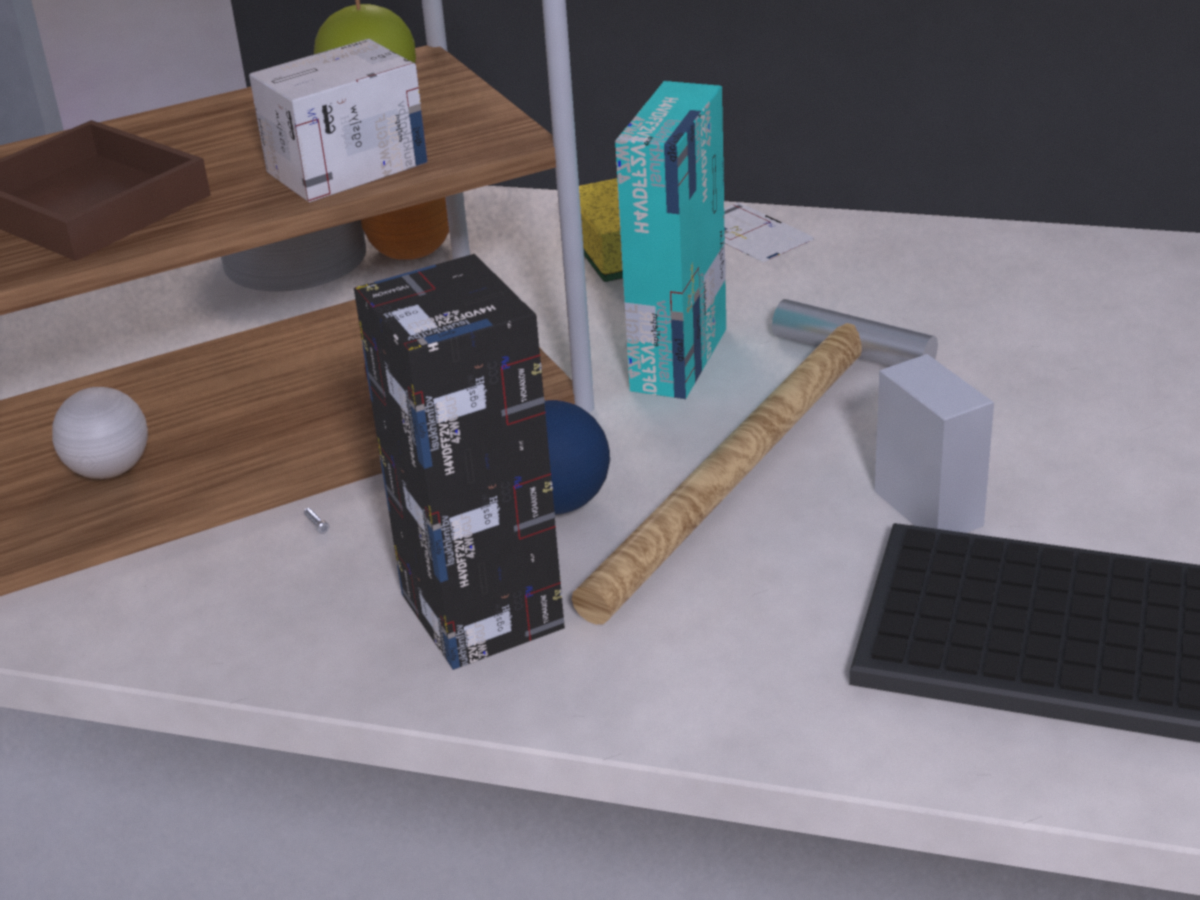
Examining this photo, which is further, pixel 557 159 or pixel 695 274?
pixel 695 274

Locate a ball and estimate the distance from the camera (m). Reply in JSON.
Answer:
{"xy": [99, 432], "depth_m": 1.039}

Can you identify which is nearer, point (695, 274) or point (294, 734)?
point (294, 734)

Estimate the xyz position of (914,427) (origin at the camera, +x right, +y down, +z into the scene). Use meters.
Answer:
(0.177, -0.013, 0.974)

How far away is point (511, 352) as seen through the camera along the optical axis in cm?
84.2

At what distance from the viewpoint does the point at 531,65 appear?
5.231ft

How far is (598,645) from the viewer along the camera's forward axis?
36.87 inches

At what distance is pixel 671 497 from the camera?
1004mm

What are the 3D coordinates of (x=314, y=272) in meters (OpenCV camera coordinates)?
(-0.213, -0.132, 1.289)

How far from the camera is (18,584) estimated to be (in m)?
1.005

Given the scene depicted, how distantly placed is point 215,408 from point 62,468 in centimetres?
10.6

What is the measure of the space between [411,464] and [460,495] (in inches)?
1.16

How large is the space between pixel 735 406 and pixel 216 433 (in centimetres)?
33.6

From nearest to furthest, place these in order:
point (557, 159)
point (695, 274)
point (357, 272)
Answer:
point (557, 159) < point (695, 274) < point (357, 272)

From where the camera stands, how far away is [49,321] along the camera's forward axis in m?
1.274

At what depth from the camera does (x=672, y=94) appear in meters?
1.098

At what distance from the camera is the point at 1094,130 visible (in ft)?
4.882

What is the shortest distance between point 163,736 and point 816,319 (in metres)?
1.018
